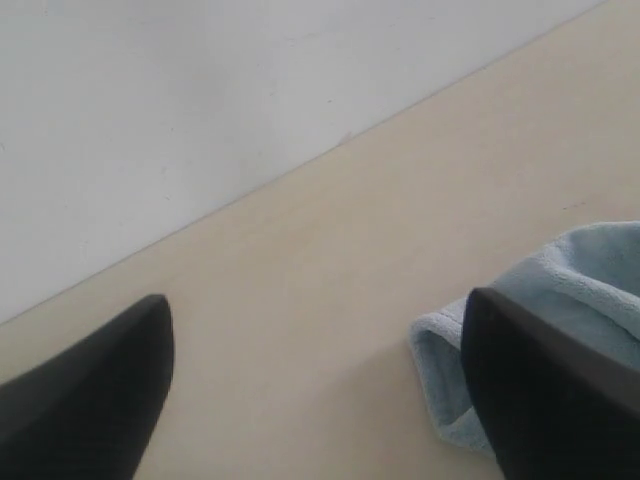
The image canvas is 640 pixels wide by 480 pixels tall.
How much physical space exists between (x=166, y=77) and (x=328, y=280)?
242 mm

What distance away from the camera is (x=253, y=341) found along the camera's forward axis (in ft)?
1.484

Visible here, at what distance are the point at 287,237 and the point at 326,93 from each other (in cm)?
16.7

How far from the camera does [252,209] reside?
22.40 inches

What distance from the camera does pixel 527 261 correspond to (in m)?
0.398

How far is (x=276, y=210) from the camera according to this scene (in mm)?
560

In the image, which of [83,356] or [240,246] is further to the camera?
[240,246]

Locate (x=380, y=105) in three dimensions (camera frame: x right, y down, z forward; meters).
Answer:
(0.076, -0.137, 0.602)

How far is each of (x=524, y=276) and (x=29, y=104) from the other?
42.5cm

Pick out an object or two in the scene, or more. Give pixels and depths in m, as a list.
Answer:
- towel (590,271): 0.382 m

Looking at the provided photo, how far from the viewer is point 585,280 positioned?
0.373 metres

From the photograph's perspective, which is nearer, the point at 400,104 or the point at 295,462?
the point at 295,462

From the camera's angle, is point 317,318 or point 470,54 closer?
point 317,318

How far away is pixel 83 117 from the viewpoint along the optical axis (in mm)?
434

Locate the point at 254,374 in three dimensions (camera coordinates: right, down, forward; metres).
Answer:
(-0.055, 0.137, 0.430)

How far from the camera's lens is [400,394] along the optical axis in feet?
1.292

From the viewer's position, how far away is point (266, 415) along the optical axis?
403mm

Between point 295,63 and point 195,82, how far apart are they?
0.106 metres
